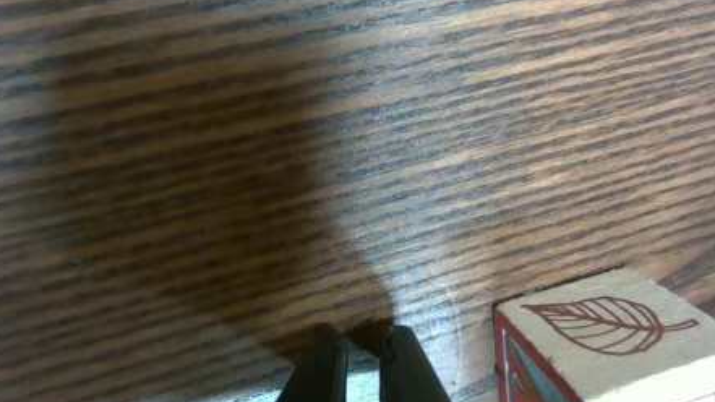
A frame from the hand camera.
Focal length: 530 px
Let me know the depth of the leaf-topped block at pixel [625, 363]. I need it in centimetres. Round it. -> 8 cm
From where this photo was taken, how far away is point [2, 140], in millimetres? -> 73 mm
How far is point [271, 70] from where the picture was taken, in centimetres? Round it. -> 8 cm
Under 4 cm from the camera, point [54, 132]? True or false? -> false
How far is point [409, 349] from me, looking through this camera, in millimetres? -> 84 mm
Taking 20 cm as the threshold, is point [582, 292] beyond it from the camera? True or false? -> false
